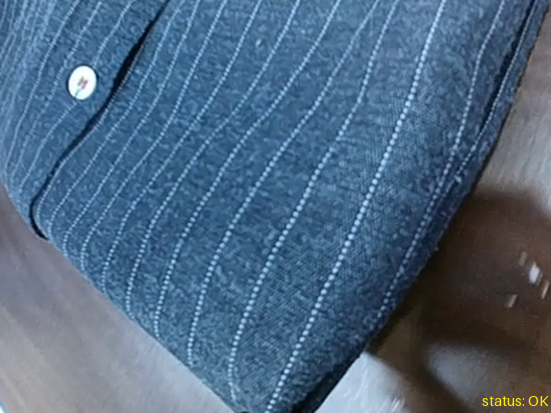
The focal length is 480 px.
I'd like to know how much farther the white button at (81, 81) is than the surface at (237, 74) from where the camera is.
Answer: ~3.2 cm
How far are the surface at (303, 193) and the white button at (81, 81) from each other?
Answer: ~10.9 cm
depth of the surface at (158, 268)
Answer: ~12.9 cm
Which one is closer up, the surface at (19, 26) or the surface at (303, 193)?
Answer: the surface at (303, 193)
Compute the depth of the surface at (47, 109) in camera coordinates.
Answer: ~17.8 cm
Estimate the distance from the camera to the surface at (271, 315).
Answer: ~10.7 cm
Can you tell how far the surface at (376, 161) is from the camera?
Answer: ~10.8 cm
